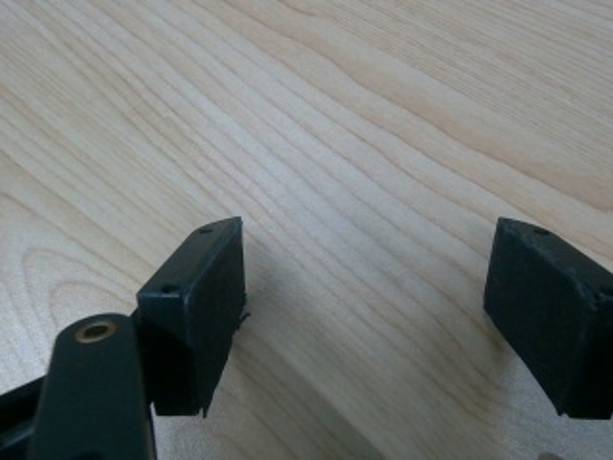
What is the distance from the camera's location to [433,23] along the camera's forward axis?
0.533 feet

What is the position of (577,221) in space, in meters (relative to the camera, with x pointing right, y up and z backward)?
(0.078, 0.002, -0.116)

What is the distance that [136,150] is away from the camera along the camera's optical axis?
0.137 m

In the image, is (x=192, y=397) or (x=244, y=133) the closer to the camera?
(x=192, y=397)

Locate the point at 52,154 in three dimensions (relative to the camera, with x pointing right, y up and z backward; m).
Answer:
(-0.082, 0.024, -0.137)

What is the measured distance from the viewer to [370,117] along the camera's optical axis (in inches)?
5.48

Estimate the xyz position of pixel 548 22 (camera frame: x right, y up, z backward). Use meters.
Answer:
(0.096, 0.083, -0.160)

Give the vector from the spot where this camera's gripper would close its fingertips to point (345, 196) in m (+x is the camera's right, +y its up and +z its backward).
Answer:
(-0.002, 0.016, -0.012)

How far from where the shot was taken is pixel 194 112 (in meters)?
0.144

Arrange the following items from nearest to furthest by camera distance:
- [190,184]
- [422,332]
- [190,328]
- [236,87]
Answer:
[190,328] < [422,332] < [190,184] < [236,87]

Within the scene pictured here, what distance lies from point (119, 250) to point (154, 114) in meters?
0.052

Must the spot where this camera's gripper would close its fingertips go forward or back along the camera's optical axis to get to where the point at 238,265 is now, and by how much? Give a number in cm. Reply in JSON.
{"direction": "back", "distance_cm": 2.2}

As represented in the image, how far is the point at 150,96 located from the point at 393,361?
0.120 m

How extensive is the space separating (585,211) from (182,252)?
112 millimetres

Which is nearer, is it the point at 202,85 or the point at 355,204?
the point at 355,204

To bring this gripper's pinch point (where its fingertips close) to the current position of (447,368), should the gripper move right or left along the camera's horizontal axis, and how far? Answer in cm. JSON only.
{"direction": "right", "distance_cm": 2.0}

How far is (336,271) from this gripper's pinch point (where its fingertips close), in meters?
0.007

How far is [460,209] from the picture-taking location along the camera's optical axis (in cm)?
12.0

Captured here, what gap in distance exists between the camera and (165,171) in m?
0.132

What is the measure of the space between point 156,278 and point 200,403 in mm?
22

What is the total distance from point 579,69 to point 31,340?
0.635ft

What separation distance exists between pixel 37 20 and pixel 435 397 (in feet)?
0.667

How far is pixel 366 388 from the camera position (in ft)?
0.320

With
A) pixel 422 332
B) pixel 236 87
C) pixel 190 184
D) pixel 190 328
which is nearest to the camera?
pixel 190 328

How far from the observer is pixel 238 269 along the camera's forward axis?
0.090 meters

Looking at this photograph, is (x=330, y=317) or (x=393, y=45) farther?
(x=393, y=45)

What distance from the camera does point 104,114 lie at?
146 millimetres
